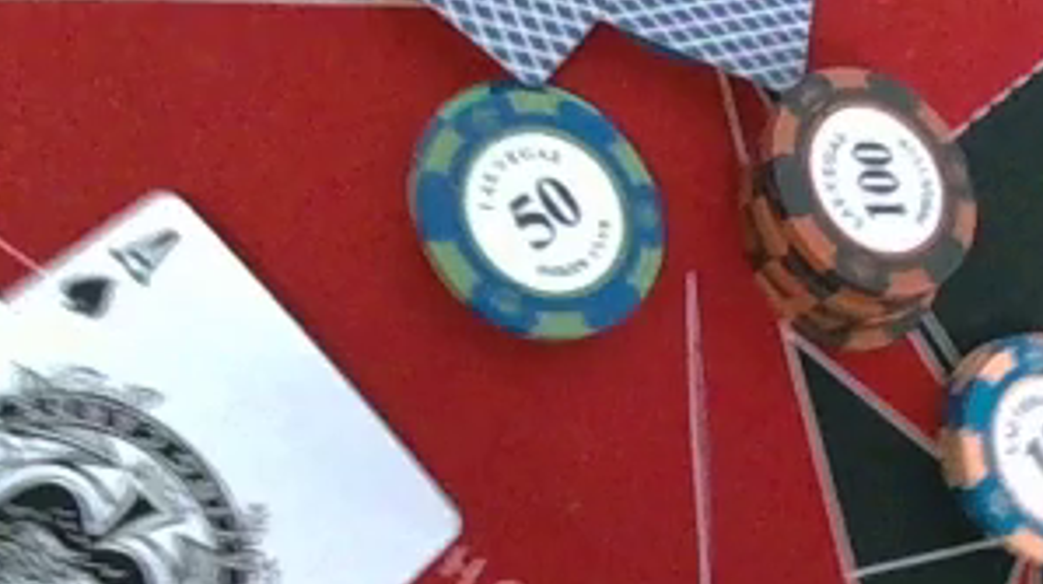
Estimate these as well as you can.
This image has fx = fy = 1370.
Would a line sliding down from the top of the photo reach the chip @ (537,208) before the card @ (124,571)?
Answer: Yes.
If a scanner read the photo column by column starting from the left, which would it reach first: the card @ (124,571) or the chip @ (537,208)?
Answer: The card.
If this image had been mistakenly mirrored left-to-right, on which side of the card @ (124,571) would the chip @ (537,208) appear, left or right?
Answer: Left.
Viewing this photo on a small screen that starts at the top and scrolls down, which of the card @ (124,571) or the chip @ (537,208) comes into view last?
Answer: The card.
